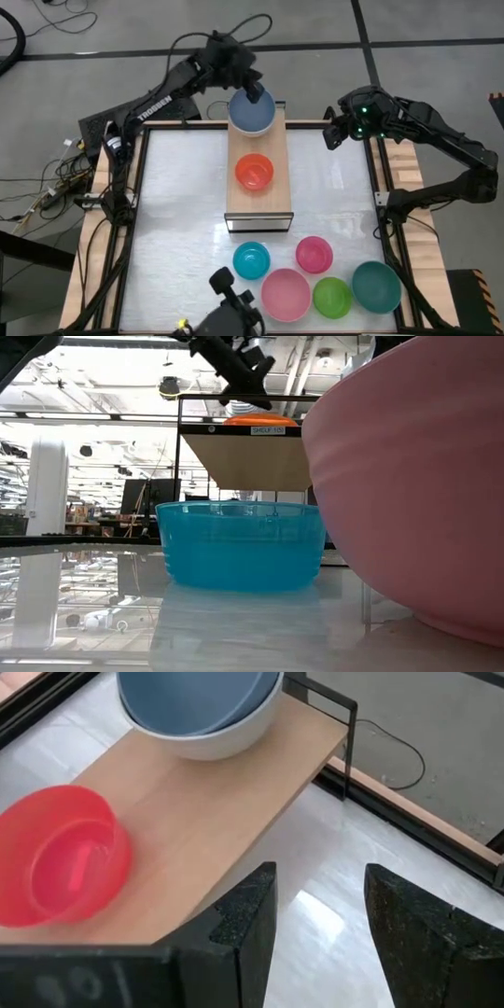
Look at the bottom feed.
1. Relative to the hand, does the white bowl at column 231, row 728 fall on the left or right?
left
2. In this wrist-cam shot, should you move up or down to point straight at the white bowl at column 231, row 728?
up
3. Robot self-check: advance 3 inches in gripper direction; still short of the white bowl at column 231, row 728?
yep
